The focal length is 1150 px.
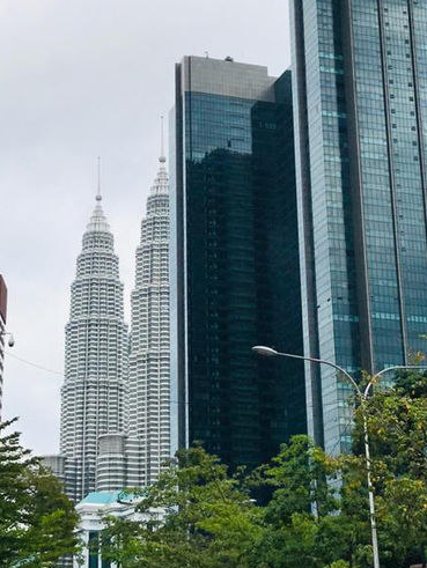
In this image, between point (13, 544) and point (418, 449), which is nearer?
point (418, 449)

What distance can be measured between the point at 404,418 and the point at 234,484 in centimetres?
3343

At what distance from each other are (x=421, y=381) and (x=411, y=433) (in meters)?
3.74

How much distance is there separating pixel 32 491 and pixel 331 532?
41.7 ft

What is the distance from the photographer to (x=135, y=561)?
64077 mm

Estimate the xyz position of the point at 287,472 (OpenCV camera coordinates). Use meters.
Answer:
(3.28, 8.32, 51.82)

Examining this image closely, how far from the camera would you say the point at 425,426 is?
115 ft

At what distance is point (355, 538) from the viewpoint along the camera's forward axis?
166 ft

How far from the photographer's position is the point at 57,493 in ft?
213

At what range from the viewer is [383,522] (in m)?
42.6

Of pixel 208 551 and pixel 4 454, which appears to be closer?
pixel 4 454

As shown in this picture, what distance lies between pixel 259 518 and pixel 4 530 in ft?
56.0

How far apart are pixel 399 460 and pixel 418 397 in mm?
2466

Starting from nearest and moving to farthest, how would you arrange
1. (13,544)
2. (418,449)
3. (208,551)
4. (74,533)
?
(418,449)
(13,544)
(74,533)
(208,551)

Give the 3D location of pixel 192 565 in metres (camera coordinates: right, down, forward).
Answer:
(-1.04, 13.96, 58.59)

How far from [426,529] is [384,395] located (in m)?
4.14

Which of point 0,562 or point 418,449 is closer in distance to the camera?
point 418,449

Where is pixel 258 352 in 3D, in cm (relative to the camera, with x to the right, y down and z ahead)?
(143, 215, 3670)

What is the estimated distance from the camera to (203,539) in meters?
62.1

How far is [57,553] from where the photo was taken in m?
44.5

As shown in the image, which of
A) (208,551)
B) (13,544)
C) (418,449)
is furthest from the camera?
(208,551)

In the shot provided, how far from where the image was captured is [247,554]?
55341 mm

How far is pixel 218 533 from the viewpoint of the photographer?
195 ft
